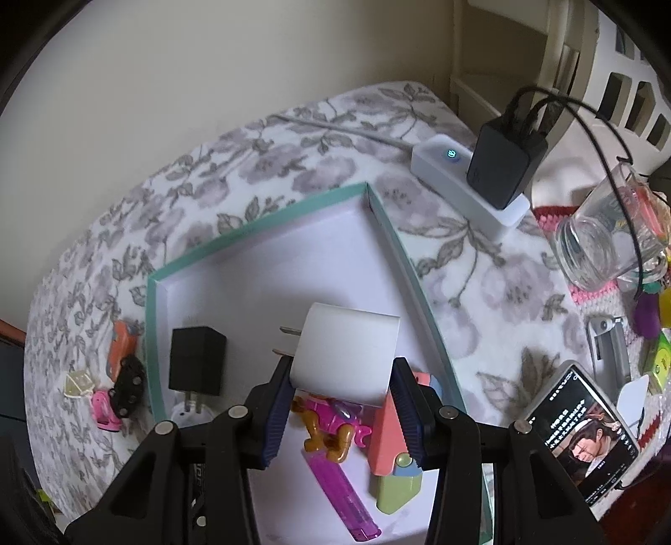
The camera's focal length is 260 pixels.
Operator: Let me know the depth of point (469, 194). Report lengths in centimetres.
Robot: 18.3 centimetres
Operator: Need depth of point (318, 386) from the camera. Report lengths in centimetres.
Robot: 10.3 centimetres
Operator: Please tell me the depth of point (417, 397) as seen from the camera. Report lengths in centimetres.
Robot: 8.5 centimetres
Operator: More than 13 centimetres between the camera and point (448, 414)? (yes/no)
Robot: no
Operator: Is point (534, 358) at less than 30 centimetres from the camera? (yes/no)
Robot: yes
